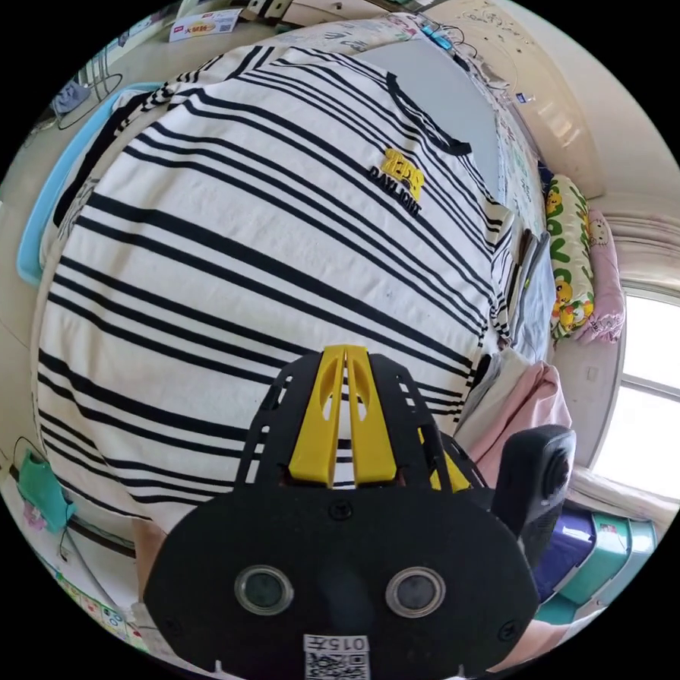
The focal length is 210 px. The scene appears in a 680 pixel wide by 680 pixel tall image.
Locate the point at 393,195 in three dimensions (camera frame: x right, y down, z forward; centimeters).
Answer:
(6.0, -16.3, 20.5)

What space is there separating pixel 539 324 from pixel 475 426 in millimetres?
407

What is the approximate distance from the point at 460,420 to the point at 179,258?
457 millimetres

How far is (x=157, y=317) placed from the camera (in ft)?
0.399

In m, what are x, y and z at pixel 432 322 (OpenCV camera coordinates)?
(0.118, -0.023, 0.255)

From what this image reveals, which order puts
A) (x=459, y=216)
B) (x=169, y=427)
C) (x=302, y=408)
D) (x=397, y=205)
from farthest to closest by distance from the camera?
(x=459, y=216)
(x=397, y=205)
(x=169, y=427)
(x=302, y=408)

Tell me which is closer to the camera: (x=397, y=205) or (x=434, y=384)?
(x=397, y=205)

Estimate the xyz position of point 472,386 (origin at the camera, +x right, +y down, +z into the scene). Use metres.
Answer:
(0.260, 0.090, 0.363)

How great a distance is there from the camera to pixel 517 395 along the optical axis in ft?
0.931

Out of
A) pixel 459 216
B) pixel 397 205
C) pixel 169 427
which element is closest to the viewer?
pixel 169 427

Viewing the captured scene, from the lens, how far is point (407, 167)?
201mm

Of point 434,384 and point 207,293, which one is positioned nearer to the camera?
point 207,293

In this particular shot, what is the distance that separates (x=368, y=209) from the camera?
0.636 feet

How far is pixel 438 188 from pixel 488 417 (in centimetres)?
38.1

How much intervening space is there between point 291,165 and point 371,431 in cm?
21.3

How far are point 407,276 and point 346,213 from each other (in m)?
0.096

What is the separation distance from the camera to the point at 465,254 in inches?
10.97

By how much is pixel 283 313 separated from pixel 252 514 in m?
0.144

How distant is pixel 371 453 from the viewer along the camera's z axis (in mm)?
65

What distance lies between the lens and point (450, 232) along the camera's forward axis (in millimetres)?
259

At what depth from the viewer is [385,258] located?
0.690 ft

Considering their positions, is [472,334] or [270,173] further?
[472,334]

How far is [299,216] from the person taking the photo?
0.163 m
